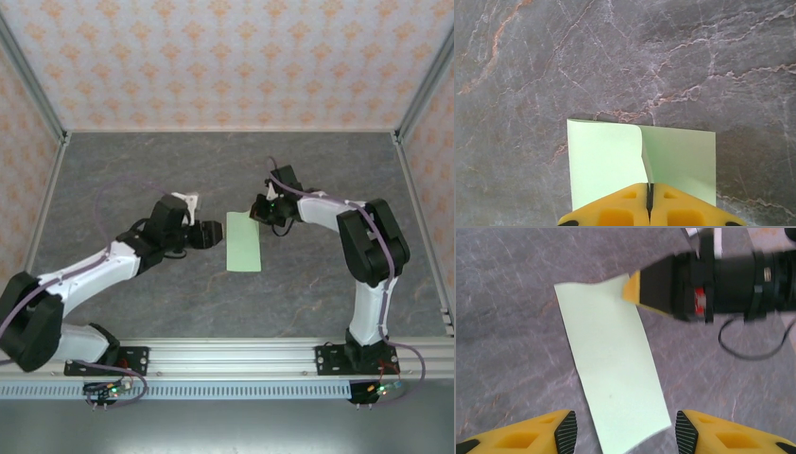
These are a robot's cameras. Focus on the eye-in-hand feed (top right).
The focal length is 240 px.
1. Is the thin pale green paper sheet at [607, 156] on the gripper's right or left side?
left
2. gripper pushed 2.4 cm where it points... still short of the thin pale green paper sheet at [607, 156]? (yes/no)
Yes.
